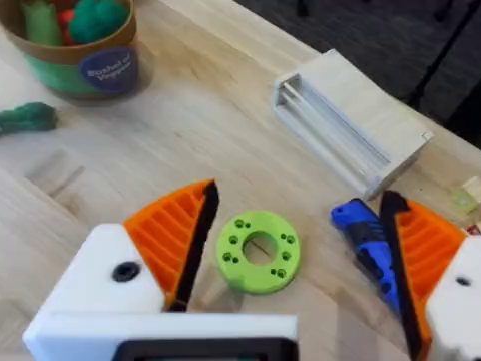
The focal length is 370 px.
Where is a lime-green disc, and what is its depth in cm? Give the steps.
Pixel: (257, 279)
Edge pixels: (216, 252), (299, 252)
Size in pixels = 299 − 216 = 83 px
Real size ≈ 8.5 cm
Distance from the camera = focal length × real size / size in pixels = 370 × 8.5 / 83 = 37.9 cm
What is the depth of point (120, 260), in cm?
13.7
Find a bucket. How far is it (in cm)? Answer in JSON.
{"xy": [89, 70], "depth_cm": 40.6}
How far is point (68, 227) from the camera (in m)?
0.381
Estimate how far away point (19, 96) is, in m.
0.448
